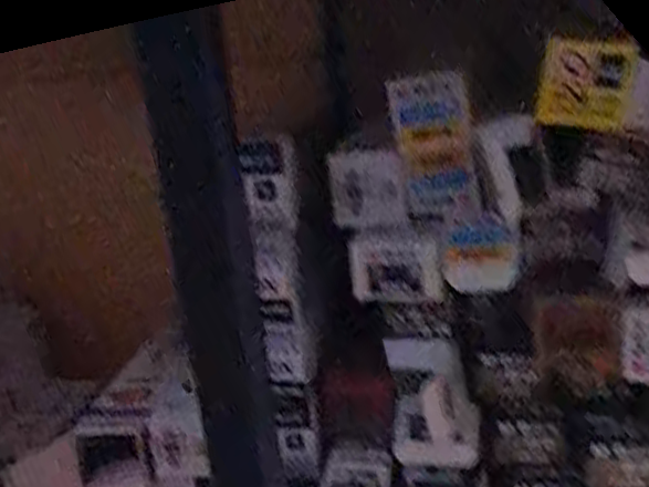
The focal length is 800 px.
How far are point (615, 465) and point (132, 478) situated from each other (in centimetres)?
30.7

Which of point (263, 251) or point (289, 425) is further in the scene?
point (289, 425)

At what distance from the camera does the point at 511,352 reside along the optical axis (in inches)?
18.78

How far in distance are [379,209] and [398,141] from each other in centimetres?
4.1

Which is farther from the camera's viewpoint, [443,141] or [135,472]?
[135,472]

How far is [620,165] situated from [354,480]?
0.250 metres

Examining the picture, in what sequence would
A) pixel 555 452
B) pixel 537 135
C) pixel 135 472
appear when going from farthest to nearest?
pixel 135 472 > pixel 555 452 > pixel 537 135

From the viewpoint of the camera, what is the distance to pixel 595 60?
1.329 ft

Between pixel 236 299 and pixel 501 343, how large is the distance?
160mm

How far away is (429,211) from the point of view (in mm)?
454

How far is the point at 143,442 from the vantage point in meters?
0.514

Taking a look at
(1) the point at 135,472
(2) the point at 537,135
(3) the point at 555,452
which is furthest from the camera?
(1) the point at 135,472

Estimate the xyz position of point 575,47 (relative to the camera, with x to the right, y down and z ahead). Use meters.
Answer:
(0.128, -0.100, 0.403)

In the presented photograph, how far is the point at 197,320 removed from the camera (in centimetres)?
46.1

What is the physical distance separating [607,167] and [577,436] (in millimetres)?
158

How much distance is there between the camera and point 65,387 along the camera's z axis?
65.2 centimetres

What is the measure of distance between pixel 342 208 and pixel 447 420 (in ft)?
0.459

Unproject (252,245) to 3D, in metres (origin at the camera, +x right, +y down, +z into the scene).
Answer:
(-0.040, 0.001, 0.445)

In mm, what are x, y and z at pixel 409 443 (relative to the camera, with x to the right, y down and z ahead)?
(52, 121, 482)

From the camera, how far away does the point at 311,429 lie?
510mm

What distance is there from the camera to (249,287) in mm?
462

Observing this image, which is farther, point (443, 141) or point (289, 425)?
point (289, 425)

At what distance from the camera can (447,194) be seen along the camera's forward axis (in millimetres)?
459
